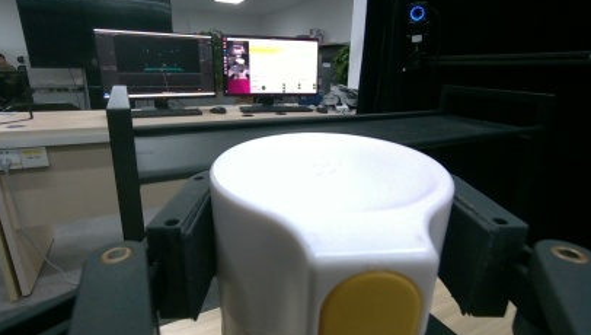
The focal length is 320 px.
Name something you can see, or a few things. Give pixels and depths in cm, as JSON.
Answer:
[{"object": "monitors", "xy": [205, 63], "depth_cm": 186.4}, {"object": "foreground lid", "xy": [329, 203], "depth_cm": 6.7}]

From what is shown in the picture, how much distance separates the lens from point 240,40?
1878 mm

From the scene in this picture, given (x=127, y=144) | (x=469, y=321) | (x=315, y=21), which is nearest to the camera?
(x=127, y=144)

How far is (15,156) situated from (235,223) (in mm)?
1498

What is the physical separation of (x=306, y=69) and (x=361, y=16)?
3.124ft

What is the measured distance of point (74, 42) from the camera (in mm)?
3044

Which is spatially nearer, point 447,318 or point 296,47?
point 447,318

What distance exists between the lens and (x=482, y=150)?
3.942 feet

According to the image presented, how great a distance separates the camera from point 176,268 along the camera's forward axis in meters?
0.07

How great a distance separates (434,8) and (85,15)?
325.3 cm

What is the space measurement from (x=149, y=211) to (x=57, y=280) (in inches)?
21.04

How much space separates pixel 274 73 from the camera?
197.5 centimetres

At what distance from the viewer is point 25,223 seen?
1258mm

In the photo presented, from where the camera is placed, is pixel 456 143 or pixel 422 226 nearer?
pixel 422 226

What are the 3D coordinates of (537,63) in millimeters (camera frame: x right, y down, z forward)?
(788, -339, 1020)

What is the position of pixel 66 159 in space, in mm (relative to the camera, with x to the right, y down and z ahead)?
(-915, -32, 1243)

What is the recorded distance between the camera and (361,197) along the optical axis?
7.0cm

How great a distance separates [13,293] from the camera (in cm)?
131.4
